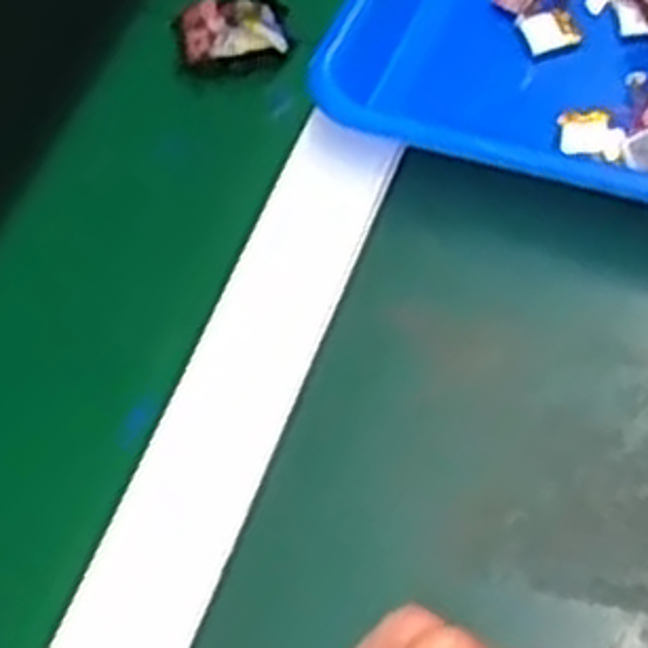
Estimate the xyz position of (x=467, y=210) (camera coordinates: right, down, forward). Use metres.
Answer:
(0.053, -0.042, 0.542)

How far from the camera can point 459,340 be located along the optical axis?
1.706ft

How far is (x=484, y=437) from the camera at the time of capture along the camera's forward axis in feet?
1.653

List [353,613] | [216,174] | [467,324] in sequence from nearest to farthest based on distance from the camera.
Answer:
[353,613] < [467,324] < [216,174]

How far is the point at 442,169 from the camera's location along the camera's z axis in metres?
0.544

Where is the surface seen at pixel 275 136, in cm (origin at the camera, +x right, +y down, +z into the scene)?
(-1.9, -7.6, 60.6)

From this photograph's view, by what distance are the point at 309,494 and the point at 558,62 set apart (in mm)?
215

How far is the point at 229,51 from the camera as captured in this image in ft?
2.012

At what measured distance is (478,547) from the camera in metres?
0.486

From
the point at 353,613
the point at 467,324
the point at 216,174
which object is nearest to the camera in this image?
the point at 353,613

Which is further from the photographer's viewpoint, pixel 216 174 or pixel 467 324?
pixel 216 174

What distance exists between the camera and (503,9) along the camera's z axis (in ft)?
1.994

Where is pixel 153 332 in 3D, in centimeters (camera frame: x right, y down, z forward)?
(-6.2, 0.3, 55.1)

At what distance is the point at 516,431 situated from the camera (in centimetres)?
50.6

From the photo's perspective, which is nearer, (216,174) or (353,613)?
(353,613)

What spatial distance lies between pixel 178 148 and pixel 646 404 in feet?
0.713

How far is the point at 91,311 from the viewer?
0.550 meters

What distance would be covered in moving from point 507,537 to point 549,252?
0.367 ft

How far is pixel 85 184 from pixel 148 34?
0.285 ft

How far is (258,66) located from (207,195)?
2.49 inches

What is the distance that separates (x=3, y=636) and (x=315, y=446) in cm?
11.5

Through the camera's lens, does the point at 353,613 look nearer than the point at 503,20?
Yes

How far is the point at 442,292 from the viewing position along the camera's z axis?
20.92 inches
